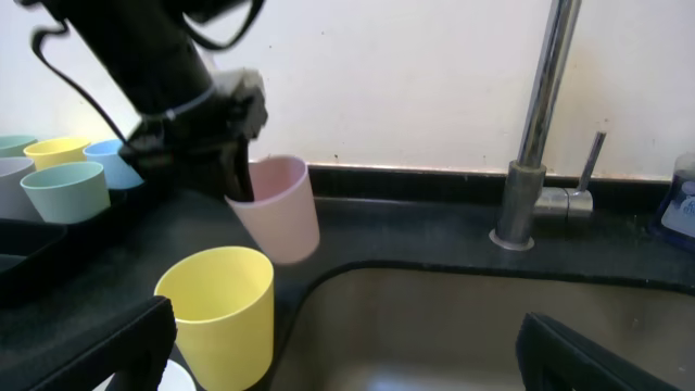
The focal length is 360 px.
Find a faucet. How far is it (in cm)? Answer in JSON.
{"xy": [532, 200], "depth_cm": 37.6}
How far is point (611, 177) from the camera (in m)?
0.467
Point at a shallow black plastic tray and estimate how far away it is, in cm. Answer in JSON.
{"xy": [47, 250], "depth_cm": 34.7}
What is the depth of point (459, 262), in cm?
38.0
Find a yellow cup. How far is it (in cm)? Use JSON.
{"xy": [51, 152], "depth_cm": 50.0}
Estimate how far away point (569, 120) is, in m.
0.445
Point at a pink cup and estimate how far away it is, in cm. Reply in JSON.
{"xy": [278, 217], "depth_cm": 29.2}
